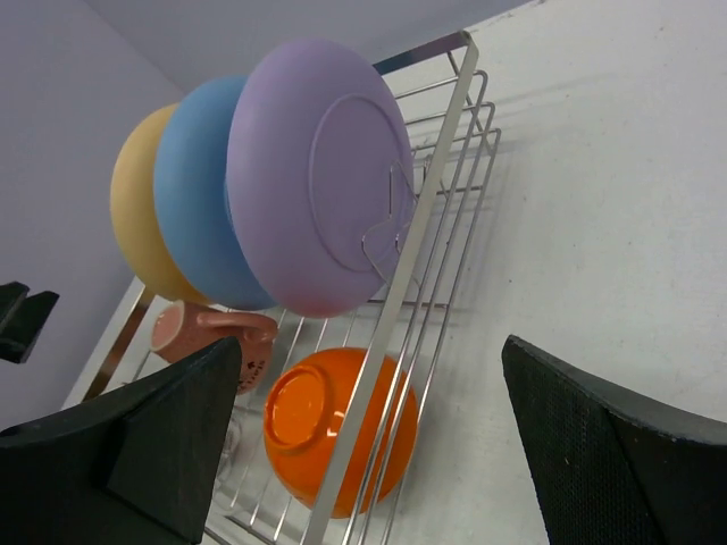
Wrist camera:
Q1. Along the viewing direction, how far away is point (247, 372)?
A. 24.1 inches B. 15.4 inches
A1. B

Q2. What is the depth value of point (703, 259)?
A. 10.4 inches B. 5.9 inches
A2. A

Q3. Work out how far point (635, 165) is from point (649, 92).
A. 1.3 inches B. 2.8 inches
A3. B

Q4. What's farther from the viewpoint: point (649, 92) or point (166, 53)?
A. point (166, 53) B. point (649, 92)
A4. A

